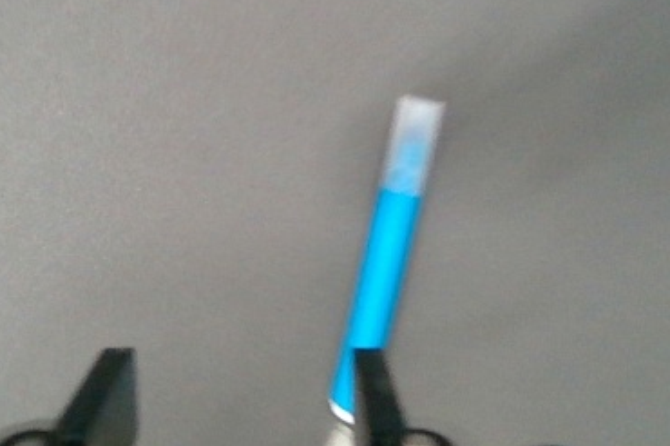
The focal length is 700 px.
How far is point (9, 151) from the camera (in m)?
0.273
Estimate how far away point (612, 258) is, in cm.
27.1
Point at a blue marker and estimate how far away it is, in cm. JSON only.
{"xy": [419, 116], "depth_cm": 26.3}
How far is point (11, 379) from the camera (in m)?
0.294
